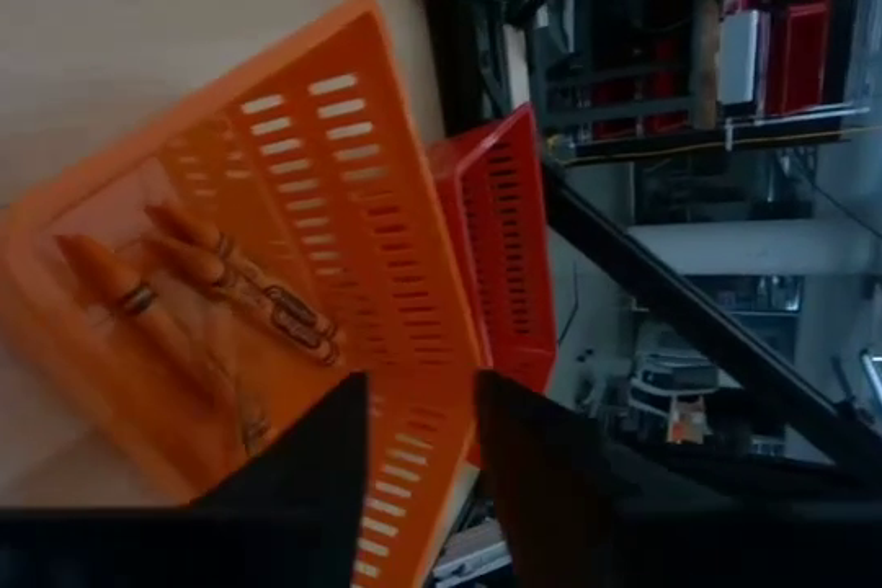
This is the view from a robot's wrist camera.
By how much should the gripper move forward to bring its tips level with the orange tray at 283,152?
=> about 8.2 centimeters
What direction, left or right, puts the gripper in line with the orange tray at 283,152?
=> left
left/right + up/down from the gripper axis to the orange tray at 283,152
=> 4.2 centimeters to the left; 4.1 centimeters up
